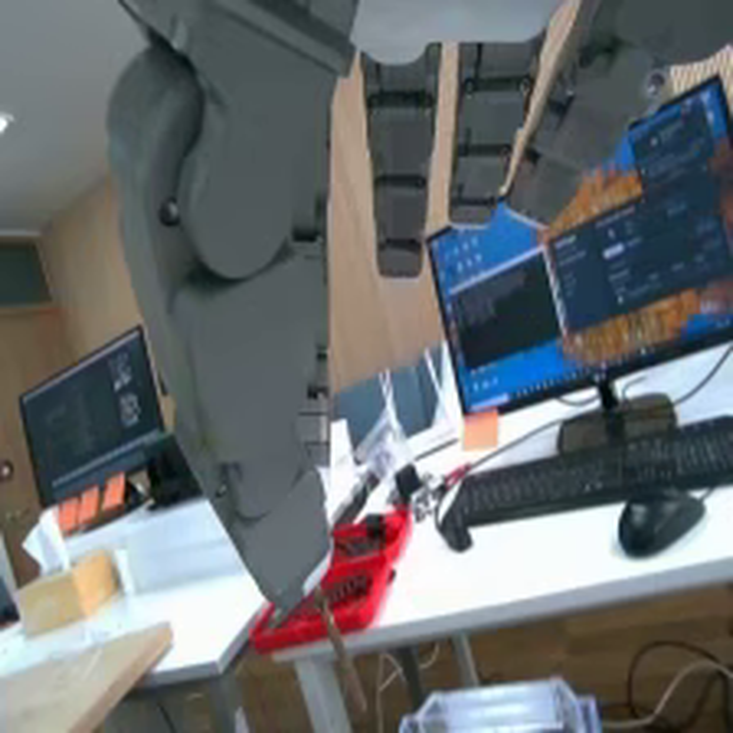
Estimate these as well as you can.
[INFO] the spot at column 564, row 600 depth (from camera) (mm): 518
[INFO] the spot at column 391, row 440 camera depth (mm): 1034
[INFO] camera-to-spot at column 125, row 561 distance (mm): 1197
[INFO] range to the spot at column 348, row 482 (mm): 1238
[INFO] the spot at column 53, row 669 distance from viewpoint (mm): 811
